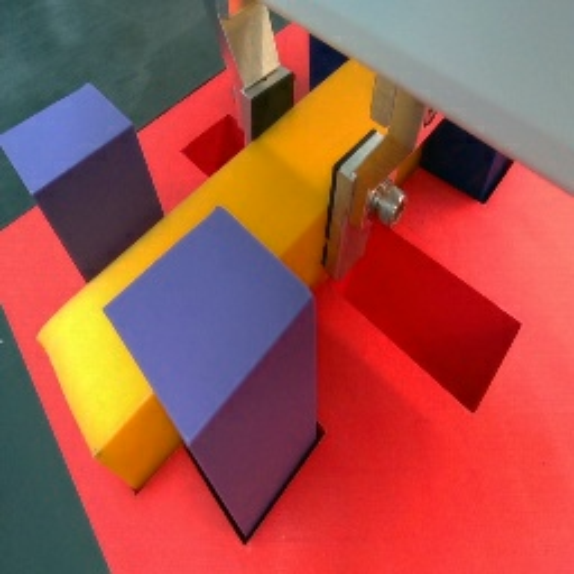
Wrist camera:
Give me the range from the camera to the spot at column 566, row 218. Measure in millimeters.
141mm
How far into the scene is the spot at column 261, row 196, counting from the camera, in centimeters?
12cm
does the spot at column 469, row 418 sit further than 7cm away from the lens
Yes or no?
yes
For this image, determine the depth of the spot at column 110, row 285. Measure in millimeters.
103mm
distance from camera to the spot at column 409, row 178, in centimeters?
16cm
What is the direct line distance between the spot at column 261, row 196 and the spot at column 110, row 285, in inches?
2in
